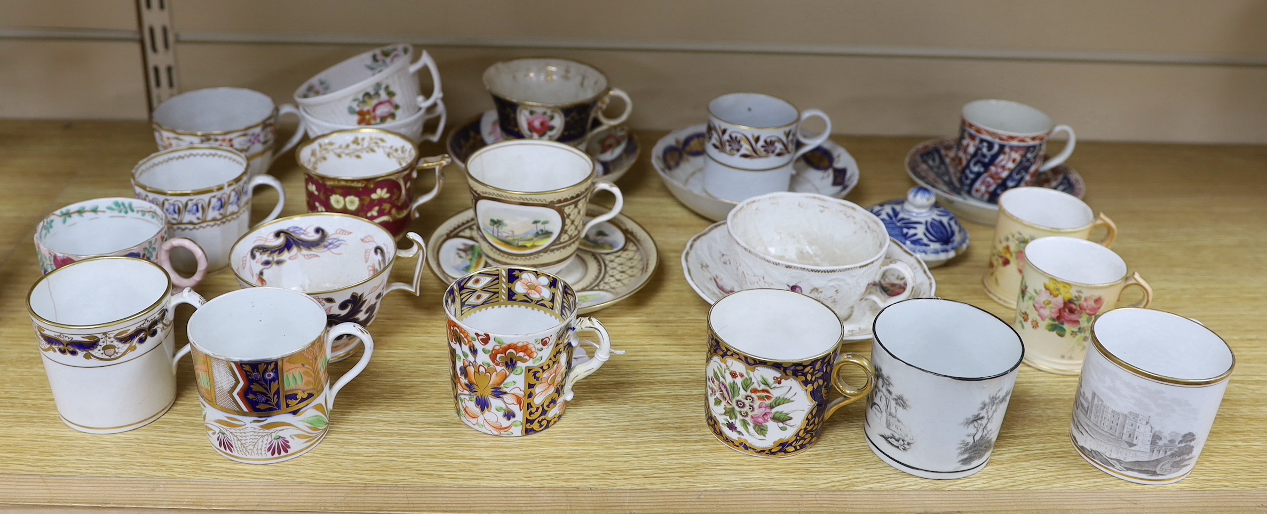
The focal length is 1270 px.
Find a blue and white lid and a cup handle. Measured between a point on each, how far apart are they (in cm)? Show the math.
Blue and white lid: pixel (923, 226), depth ≈ 75.2 cm
Cup handle: pixel (359, 363), depth ≈ 61.2 cm
Gap across the image ≈ 31.2 cm
Depth gap = 75.2 - 61.2 = 14.0 cm
Distance = sqrt(gap across the image^2 + depth gap^2) = sqrt(31.2^2 + 14.0^2) = 34.2 cm
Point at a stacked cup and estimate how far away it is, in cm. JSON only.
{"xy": [373, 95], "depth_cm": 80.1}
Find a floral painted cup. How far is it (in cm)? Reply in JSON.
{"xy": [329, 266], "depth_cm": 70.2}
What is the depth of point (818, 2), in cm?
88.1
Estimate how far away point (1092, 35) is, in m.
0.894
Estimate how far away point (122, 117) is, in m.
0.909
